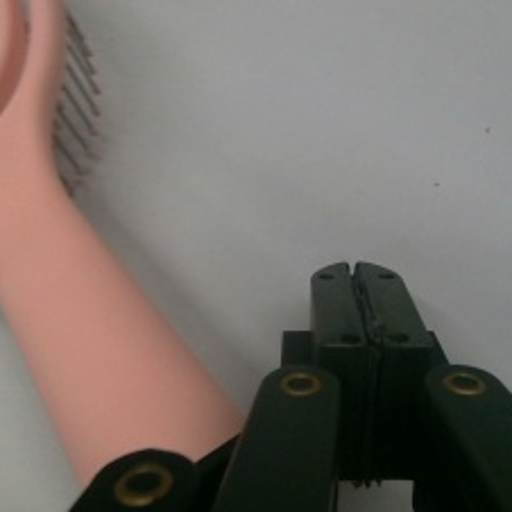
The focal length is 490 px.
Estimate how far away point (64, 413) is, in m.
0.08
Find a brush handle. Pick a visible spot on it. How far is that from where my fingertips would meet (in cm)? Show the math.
Where the fingertips would meet: pixel (348, 300), depth: about 11.2 cm
Brush handle: pixel (132, 393), depth: about 7.3 cm
Forward = object depth - fingertip depth = 7.3 - 11.2 = -3.9 cm
Right of the fingertips: about -3.5 cm
Down from the fingertips: about 1.1 cm
Distance = sqrt(forward^2 + right^2 + down^2) = sqrt((-3.9)^2 + (-3.5)^2 + 1.1^2) = 5.4 cm
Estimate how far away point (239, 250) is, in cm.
12.4
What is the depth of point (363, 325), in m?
0.08
